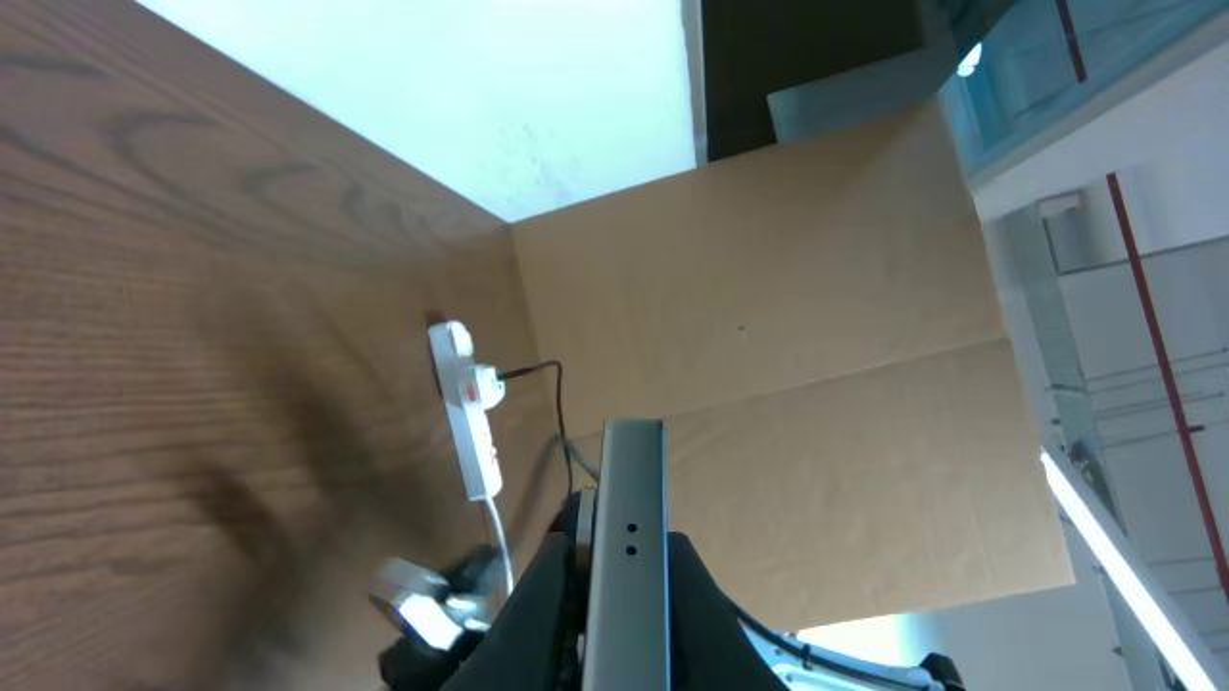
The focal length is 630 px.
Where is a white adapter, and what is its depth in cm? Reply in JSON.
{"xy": [471, 386], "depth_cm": 69.8}
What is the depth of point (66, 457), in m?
0.295
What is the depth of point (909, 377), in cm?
103.6
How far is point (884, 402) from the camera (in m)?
1.044
